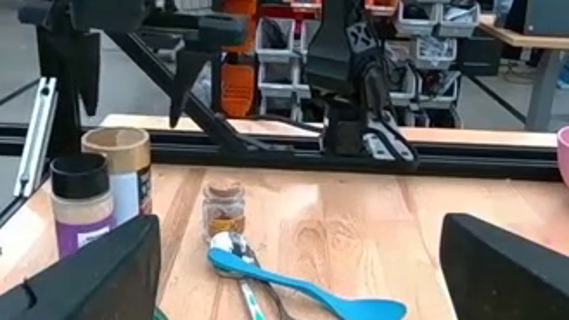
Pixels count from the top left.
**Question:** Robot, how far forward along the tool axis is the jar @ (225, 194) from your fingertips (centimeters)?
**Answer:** The jar @ (225, 194) is 37.7 cm ahead.

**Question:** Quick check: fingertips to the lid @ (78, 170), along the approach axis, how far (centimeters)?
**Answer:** About 29.4 cm.

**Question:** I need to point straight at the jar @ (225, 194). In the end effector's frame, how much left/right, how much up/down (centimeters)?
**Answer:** It's 2.9 cm left and 17.7 cm down.

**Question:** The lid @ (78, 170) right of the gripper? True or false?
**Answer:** false

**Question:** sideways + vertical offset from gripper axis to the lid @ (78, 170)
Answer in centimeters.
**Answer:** Go 13.7 cm left and 11.6 cm down.

